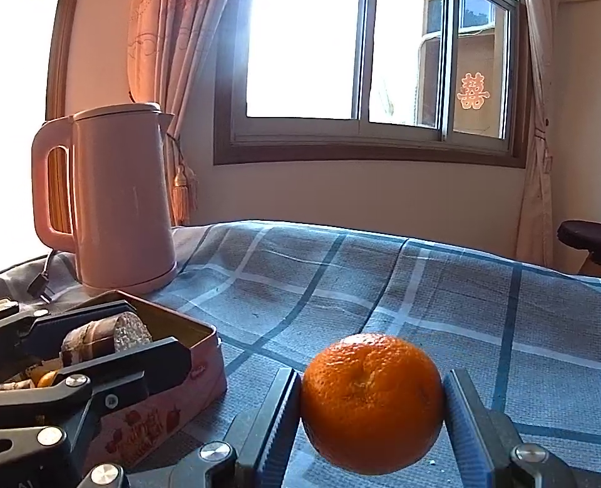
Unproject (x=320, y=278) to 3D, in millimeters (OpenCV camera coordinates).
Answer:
(22, 37, 417)

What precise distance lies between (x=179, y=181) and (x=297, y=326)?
82.2cm

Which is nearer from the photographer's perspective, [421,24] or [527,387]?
[527,387]

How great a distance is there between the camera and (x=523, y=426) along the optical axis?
209 millimetres

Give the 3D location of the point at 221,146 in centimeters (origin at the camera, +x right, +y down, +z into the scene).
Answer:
(-26.3, -31.5, 120.8)

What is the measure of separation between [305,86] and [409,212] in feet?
2.387

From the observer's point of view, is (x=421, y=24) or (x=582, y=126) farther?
(x=582, y=126)

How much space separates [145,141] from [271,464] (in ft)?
1.420

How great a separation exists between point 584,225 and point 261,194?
1.705 meters

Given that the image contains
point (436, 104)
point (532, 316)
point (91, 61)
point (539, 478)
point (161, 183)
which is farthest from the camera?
point (436, 104)

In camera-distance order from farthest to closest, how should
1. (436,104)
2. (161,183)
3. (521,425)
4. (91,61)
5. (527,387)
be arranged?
(436,104) > (91,61) > (161,183) > (527,387) > (521,425)

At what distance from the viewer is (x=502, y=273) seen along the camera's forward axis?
35.8 centimetres

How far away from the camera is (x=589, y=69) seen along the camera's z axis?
1752 mm

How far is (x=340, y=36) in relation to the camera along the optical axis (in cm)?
140.5

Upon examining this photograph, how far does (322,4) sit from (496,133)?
1.344 metres

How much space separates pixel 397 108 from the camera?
1650mm

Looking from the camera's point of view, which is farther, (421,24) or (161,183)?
(421,24)

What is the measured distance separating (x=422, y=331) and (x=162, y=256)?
0.327 metres

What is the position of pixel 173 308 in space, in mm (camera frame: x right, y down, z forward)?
(-137, 65, 392)

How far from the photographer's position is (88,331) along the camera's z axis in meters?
0.133

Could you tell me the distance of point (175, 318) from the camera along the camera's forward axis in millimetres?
294

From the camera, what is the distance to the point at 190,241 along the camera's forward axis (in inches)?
22.13

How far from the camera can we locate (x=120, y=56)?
96.9 centimetres
